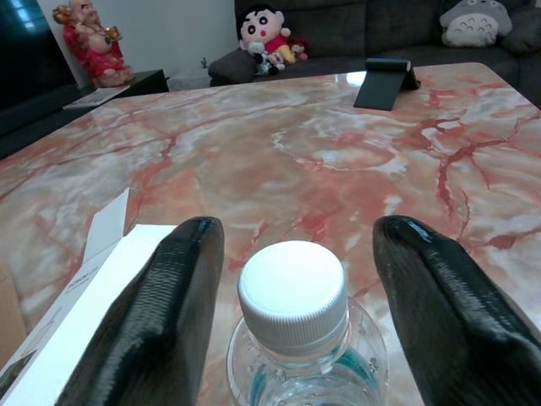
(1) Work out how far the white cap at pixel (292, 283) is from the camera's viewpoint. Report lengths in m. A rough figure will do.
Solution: Maybe 0.09 m.
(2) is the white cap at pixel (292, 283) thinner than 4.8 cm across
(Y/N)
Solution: Y
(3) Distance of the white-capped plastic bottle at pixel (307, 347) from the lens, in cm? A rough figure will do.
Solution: It's 8 cm away.
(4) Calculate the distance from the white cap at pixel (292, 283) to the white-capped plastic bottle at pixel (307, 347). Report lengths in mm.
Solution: The distance is about 16 mm.
